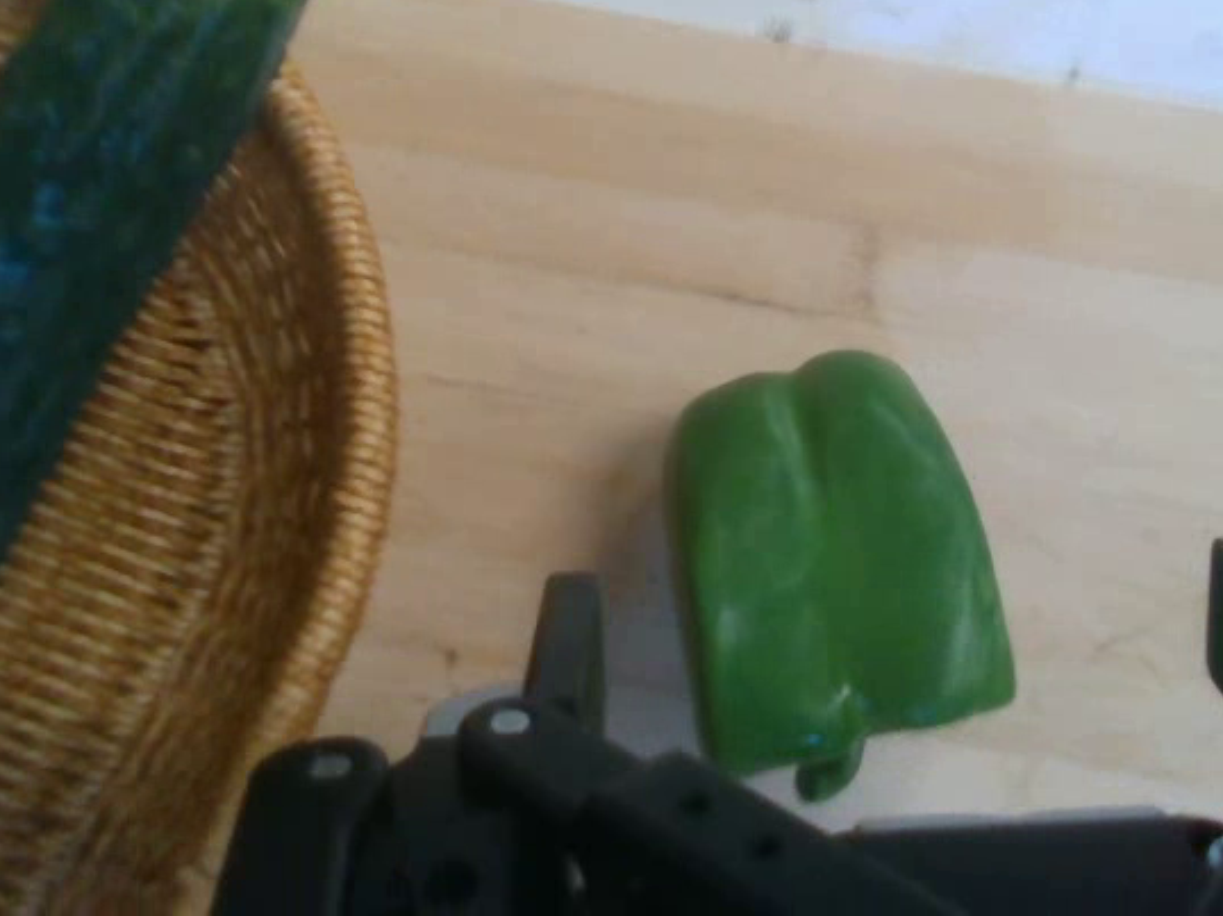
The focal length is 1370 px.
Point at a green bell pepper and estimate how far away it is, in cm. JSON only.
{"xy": [837, 558], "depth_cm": 25.7}
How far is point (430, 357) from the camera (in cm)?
32.5
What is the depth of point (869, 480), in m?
0.261
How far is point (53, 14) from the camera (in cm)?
22.9
